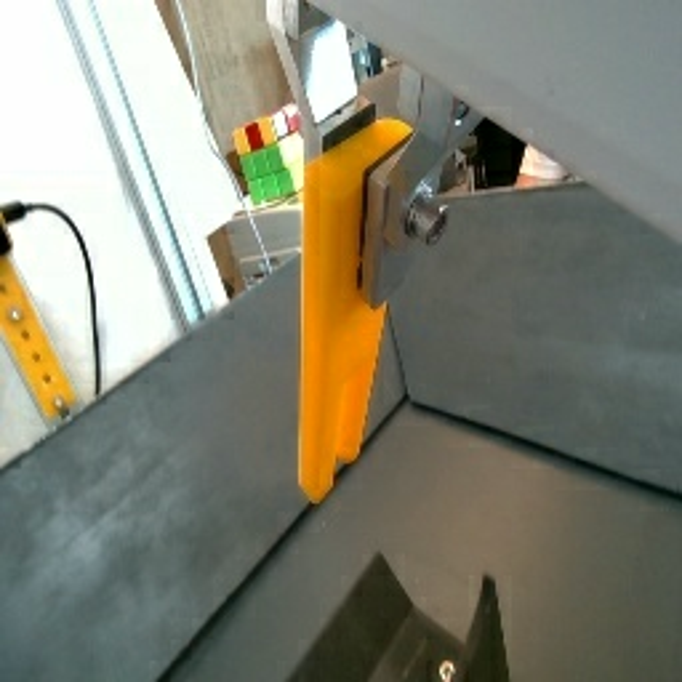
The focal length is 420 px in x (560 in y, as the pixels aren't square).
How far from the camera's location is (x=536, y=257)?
43.4 cm

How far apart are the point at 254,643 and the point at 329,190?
1.066 feet

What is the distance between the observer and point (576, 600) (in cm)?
29.0

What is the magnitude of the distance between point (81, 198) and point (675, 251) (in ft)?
1.99

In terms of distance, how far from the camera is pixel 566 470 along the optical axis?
0.37m

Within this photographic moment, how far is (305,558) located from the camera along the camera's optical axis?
1.312 ft

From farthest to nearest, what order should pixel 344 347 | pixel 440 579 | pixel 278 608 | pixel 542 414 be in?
1. pixel 542 414
2. pixel 278 608
3. pixel 440 579
4. pixel 344 347

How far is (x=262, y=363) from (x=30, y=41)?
0.38m

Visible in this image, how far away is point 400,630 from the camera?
0.31 meters

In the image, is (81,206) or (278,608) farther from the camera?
(81,206)

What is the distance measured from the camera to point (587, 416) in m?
0.37

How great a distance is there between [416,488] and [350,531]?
0.241 ft

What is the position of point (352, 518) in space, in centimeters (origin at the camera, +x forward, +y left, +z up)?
(41.6, -2.0, -13.1)

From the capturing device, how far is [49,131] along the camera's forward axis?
47.0cm

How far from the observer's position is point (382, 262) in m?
0.14

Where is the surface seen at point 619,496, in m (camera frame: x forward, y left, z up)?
(0.335, -0.232, -0.093)

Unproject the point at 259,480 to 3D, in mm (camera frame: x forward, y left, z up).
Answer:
(434, 76, -107)

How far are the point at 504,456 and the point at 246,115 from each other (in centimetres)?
270.9

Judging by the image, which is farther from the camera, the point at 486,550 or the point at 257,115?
the point at 257,115

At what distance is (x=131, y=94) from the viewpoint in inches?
20.41

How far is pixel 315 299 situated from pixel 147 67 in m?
0.52

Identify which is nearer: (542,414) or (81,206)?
(542,414)

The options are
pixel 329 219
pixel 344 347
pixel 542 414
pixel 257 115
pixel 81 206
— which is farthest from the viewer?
pixel 257 115
